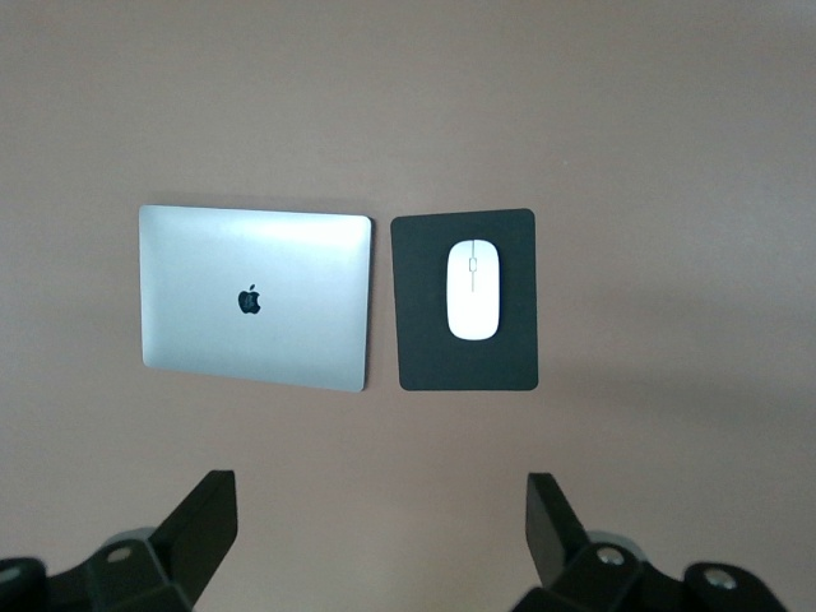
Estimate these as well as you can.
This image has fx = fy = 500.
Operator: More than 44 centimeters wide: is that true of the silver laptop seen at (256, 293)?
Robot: no
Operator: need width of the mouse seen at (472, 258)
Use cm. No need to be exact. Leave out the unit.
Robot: 6
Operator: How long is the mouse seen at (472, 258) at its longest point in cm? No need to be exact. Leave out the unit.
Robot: 11
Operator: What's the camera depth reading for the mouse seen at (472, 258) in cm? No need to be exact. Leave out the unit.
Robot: 55
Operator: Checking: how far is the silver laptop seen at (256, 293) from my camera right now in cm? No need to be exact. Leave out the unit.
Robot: 61
